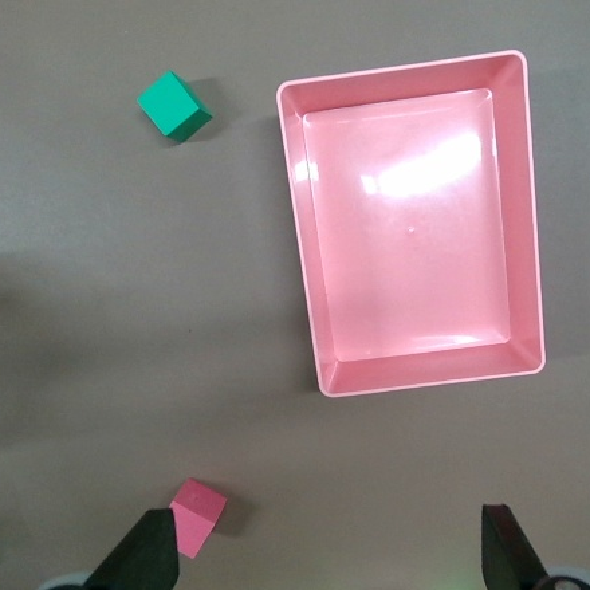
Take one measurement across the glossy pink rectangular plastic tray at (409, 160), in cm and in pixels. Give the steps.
True size ≈ 32.5 cm
Edges: (399, 67), (443, 382)
Size in pixels = √((443 − 399)² + (382 − 67)²) = 318 px
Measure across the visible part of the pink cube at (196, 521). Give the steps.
True size ≈ 6.0 cm
Edges: (170, 506), (212, 530)
Size in pixels = √((212 − 170)² + (530 − 506)²) = 48 px
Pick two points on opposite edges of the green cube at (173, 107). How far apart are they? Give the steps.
True size ≈ 5.5 cm
Edges: (154, 124), (193, 91)
Size in pixels = √((193 − 154)² + (124 − 91)²) = 51 px
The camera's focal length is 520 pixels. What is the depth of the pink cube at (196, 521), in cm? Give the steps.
Distance = focal length × true size / size in pixels = 520 × 6.0 / 48 = 65.0 cm
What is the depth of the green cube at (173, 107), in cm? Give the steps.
Distance = focal length × true size / size in pixels = 520 × 5.5 / 51 = 56.1 cm
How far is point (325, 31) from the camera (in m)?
0.575
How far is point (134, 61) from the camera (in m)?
0.585
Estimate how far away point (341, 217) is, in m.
0.617
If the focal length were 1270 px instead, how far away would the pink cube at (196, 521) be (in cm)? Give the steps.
Distance = focal length × true size / size in pixels = 1270 × 6.0 / 48 = 158.8 cm
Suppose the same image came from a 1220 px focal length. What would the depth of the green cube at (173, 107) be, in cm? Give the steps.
Distance = focal length × true size / size in pixels = 1220 × 5.5 / 51 = 131.6 cm
